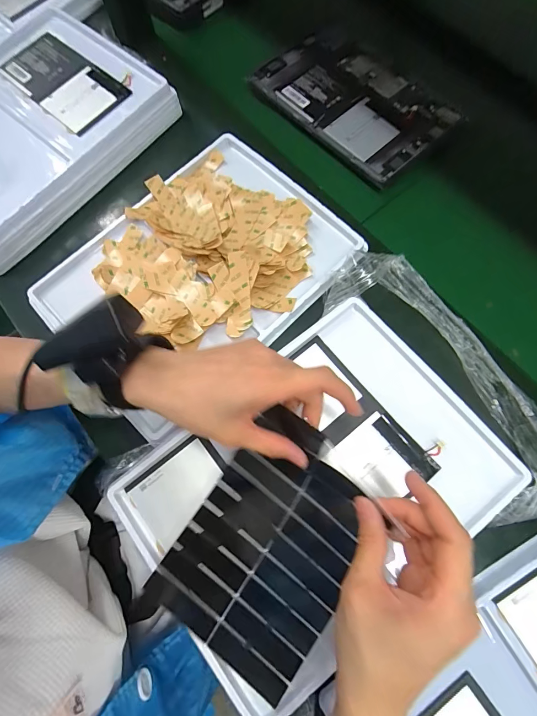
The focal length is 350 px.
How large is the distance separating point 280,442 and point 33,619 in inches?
7.27

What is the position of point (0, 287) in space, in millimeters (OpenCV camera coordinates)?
(-331, -87, 429)

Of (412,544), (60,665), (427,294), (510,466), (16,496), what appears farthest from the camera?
(427,294)

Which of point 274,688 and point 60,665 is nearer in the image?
point 60,665

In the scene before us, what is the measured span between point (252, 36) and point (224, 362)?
0.669 m

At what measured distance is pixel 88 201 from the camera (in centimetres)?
45.0

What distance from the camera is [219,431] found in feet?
0.827

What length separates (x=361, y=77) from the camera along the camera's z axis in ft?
1.549

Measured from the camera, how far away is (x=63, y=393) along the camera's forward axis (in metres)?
0.268

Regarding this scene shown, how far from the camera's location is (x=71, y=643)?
206 mm

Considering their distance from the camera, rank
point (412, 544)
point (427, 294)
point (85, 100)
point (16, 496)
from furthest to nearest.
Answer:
point (85, 100) → point (427, 294) → point (412, 544) → point (16, 496)

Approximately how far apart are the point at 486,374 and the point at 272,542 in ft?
0.883

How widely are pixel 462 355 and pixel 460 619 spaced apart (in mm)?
247

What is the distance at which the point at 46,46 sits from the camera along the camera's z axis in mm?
486

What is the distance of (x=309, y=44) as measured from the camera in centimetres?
50.0

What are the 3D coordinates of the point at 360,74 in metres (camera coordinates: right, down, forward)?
(0.124, -0.384, 0.474)

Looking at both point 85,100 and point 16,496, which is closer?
point 16,496

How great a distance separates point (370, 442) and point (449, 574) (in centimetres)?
13.8

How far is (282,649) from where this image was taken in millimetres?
288

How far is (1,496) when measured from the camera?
0.228 m

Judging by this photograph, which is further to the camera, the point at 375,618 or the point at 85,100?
the point at 85,100

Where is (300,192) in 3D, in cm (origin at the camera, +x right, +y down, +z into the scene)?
(3.8, -19.6, 41.4)

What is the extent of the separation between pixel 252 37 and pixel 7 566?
0.807m
